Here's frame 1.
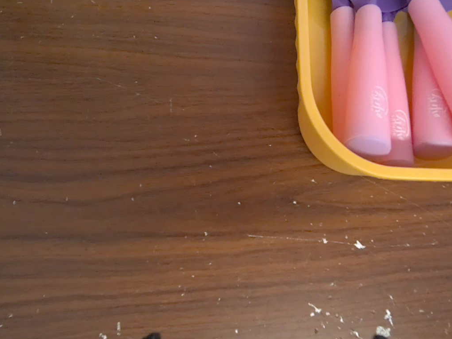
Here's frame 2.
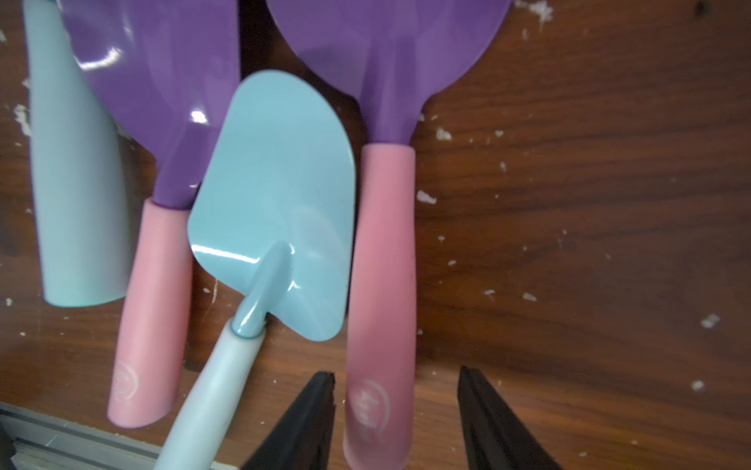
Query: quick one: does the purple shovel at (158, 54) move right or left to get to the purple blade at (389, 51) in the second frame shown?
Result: right
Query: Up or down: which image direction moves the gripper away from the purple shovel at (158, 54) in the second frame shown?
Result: down
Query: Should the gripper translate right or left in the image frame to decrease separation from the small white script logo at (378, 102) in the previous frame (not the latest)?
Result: right
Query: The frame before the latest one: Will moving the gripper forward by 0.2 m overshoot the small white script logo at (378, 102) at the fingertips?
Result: yes
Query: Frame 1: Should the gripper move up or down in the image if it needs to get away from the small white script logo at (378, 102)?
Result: down
